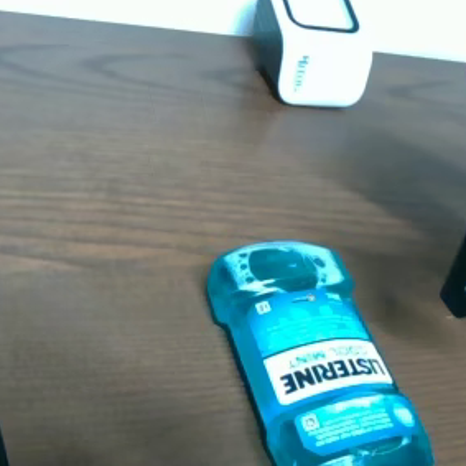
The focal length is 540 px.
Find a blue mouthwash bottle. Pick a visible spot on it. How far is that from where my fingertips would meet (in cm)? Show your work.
Where the fingertips would meet: at (252, 452), depth: about 9.5 cm
Blue mouthwash bottle: at (346, 440), depth: about 21.1 cm
Ahead = object depth - fingertip depth = 21.1 - 9.5 = 11.6 cm
Right of the fingertips: about 3.6 cm
Down from the fingertips: about 3.6 cm
Straight-line distance = sqrt(ahead^2 + right^2 + down^2) = sqrt(11.6^2 + 3.6^2 + 3.6^2) = 12.7 cm
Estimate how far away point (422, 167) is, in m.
0.463
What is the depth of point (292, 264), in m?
0.282
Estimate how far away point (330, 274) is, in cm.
28.3
